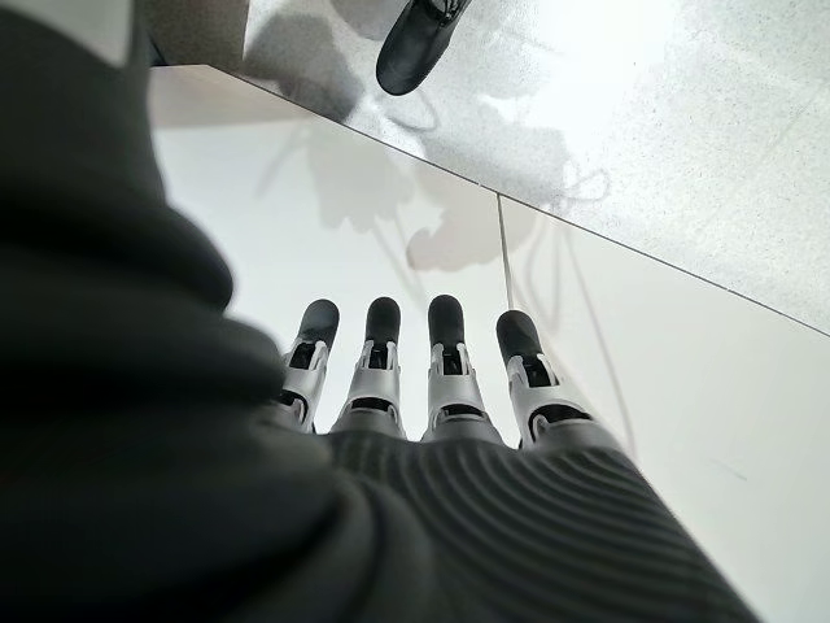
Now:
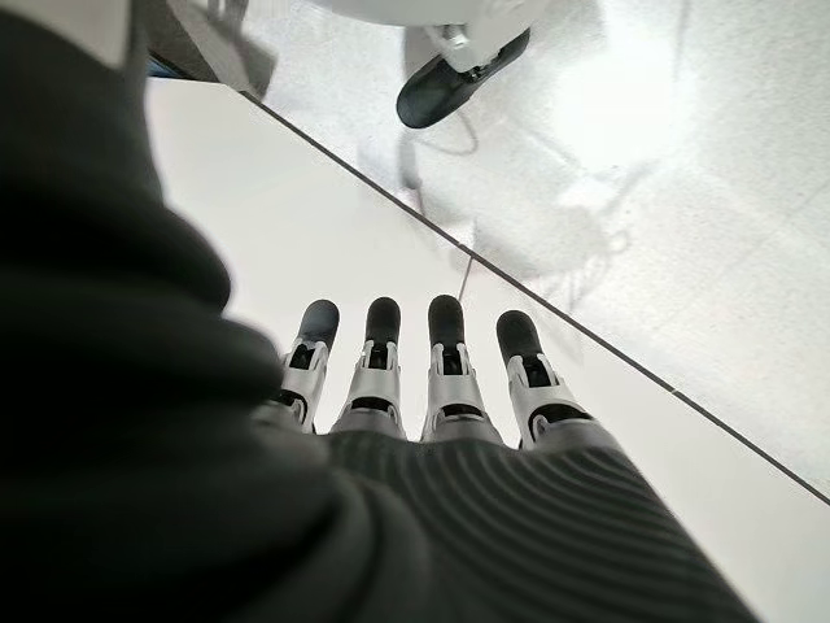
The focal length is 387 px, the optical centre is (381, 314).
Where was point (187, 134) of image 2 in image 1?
[182, 119]
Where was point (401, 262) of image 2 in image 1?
[433, 210]
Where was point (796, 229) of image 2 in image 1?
out of view
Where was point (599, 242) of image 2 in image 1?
[628, 149]
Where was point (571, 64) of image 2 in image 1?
out of view
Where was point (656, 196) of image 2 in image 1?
[682, 86]
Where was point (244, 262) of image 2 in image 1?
[284, 235]
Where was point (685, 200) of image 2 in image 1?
[713, 85]
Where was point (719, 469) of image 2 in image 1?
[795, 357]
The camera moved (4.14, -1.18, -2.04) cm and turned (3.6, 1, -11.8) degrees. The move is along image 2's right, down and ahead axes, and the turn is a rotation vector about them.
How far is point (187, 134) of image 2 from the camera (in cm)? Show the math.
Same point in image 1: (182, 119)
Lens distortion: small
Corrected for the turn = (182, 119) rotated by (-3.6, -1, 11.8) degrees = (221, 111)
Disparity in x = 221 - 187 = 34 px
Pixels from centre = 221 - 381 = -160 px
Depth = (focal length · move right - pixels from centre · move ahead) / disparity = (387 · 4.14 - (-160) · (-2.04)) / 34 = (1602.18 - 326.4) / 34 = 1275.78 / 34 = 37.5 cm
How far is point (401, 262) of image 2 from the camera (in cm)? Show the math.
Same point in image 1: (433, 210)
Lens distortion: small
Corrected for the turn = (433, 210) rotated by (-3.6, -1, 11.8) degrees = (443, 248)
Disparity in x = 443 - 401 = 42 px
Pixels from centre = 443 - 381 = 62 px
Depth = (focal length · move right - pixels from centre · move ahead) / disparity = (387 · 4.14 - 62 · (-2.04)) / 42 = (1602.18 - (-126.48)) / 42 = 1728.66 / 42 = 41.2 cm
